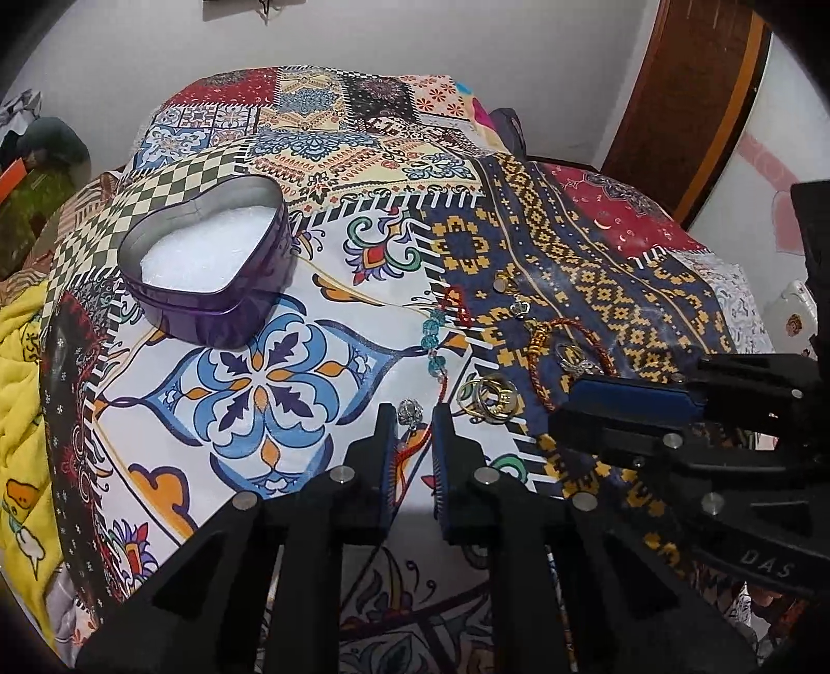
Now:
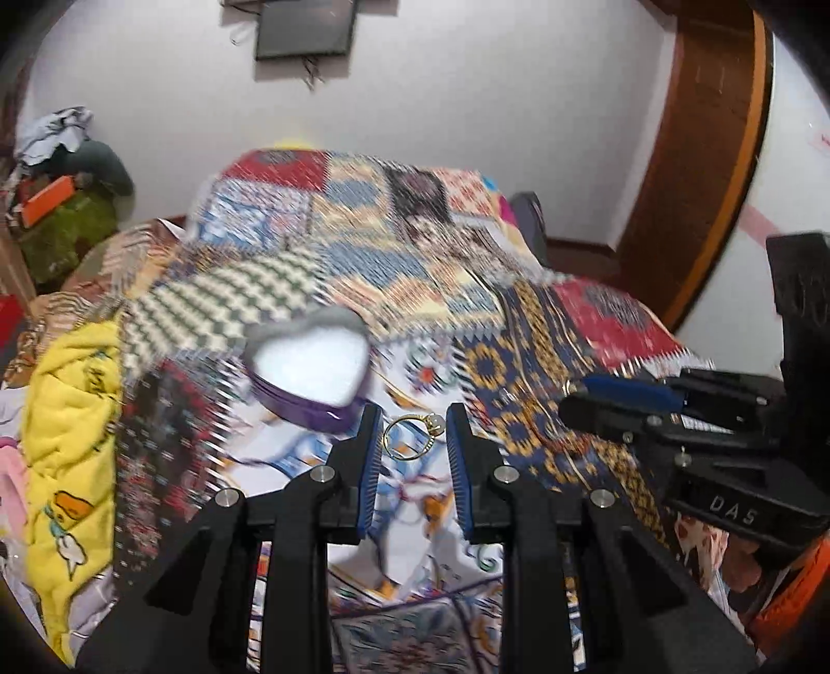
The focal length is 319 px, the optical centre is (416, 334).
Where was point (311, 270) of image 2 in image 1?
[232, 155]
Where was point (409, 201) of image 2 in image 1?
[370, 103]
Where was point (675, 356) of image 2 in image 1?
[699, 253]
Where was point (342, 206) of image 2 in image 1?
[292, 113]
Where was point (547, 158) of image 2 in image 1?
[525, 76]
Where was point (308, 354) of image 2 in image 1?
[203, 241]
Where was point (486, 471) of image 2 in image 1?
on the gripper
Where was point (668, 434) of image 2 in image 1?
on the gripper
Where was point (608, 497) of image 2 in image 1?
on the gripper
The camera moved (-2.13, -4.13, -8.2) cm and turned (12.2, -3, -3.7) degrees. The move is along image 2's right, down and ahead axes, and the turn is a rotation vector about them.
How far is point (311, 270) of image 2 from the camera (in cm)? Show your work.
In image 1: (232, 155)
Lens distortion: too large to triangulate
Depth by eye ≈ 30.6 cm
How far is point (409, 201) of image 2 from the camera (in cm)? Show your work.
In image 1: (370, 103)
Lens distortion: too large to triangulate
Depth by eye ≈ 66.2 cm
